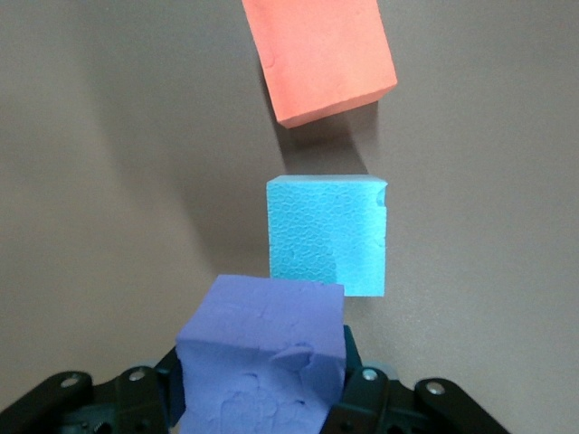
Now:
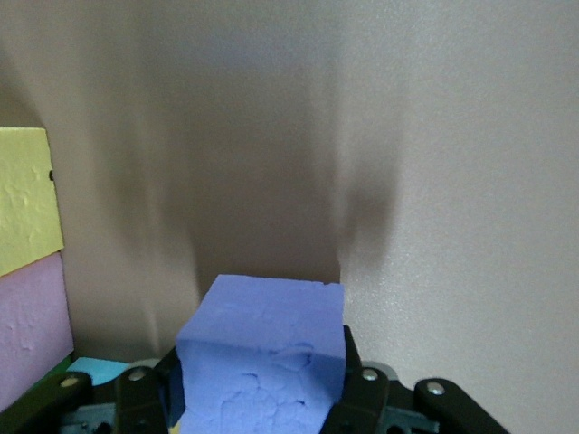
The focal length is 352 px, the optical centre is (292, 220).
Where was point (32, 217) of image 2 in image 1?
out of view
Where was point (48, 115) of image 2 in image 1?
out of view
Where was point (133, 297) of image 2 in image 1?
out of view
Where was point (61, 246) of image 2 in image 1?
out of view
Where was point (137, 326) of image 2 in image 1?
out of view
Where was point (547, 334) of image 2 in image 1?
out of view
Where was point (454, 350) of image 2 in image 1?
out of view
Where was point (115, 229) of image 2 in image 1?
out of view
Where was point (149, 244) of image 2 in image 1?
out of view
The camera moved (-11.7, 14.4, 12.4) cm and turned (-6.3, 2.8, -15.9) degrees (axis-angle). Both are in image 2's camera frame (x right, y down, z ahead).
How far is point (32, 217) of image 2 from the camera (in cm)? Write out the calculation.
In image 1: out of view, so can't triangulate
Depth by eye ≈ 16.4 cm
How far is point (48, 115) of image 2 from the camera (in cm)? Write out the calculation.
In image 1: out of view, so can't triangulate
Depth by eye ≈ 16.7 cm
